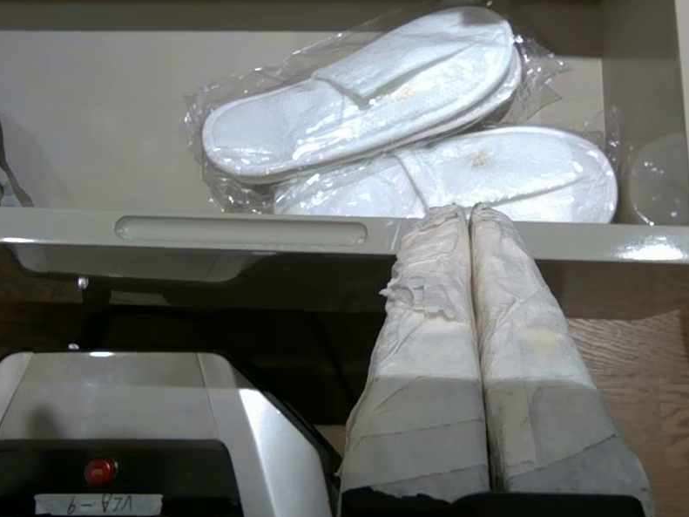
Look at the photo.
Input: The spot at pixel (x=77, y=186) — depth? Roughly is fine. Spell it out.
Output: twenty-one inches
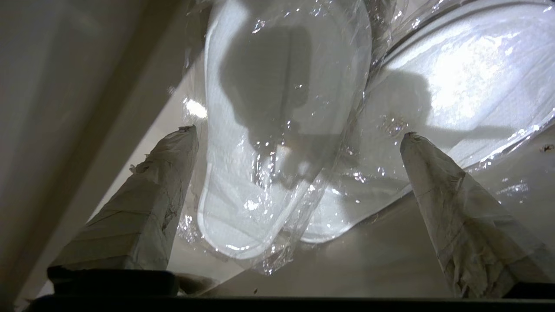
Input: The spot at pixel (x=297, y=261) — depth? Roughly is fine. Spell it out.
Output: fourteen inches
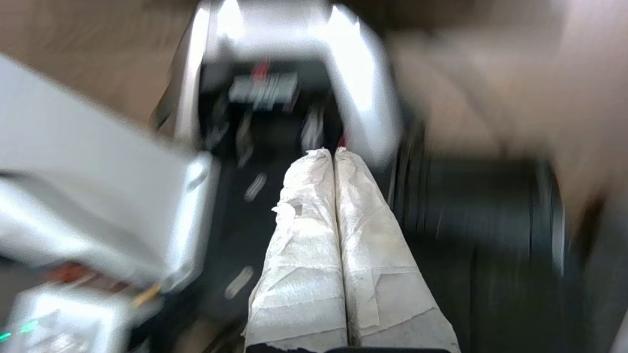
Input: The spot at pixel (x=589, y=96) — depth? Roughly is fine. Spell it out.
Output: thirty-one inches
